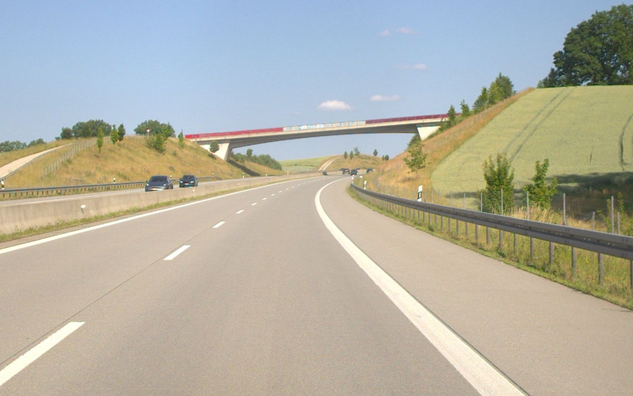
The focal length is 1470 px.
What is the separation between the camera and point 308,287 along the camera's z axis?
67.1 ft

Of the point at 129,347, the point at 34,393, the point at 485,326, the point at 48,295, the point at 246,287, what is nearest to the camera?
the point at 34,393

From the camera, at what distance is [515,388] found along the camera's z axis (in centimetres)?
1089

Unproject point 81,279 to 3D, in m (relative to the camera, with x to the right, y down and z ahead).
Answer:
(-3.47, 1.20, 21.68)

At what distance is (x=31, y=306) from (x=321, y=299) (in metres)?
3.75

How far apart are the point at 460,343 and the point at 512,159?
62532mm

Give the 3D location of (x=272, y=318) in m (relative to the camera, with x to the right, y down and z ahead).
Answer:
(-0.49, 1.31, 16.17)

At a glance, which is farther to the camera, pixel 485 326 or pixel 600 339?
pixel 485 326

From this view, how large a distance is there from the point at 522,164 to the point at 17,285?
57.1 metres

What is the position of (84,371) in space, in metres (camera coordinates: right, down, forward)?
(-1.82, 1.35, 11.52)

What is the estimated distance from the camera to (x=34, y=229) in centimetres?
3707

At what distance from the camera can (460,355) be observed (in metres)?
12.9

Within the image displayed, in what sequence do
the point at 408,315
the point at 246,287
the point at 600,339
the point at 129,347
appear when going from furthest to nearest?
the point at 246,287, the point at 408,315, the point at 600,339, the point at 129,347

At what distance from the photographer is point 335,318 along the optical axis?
52.8 ft

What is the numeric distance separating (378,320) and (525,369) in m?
4.10

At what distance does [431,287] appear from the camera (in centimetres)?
2064

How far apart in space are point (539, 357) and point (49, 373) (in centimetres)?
427

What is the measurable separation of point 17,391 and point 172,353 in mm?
2392

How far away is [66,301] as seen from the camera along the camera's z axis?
1802cm

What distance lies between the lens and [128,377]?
1125 centimetres

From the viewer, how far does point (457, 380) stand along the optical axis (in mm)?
11315

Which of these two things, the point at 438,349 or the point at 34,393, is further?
the point at 438,349

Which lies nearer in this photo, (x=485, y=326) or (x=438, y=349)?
(x=438, y=349)
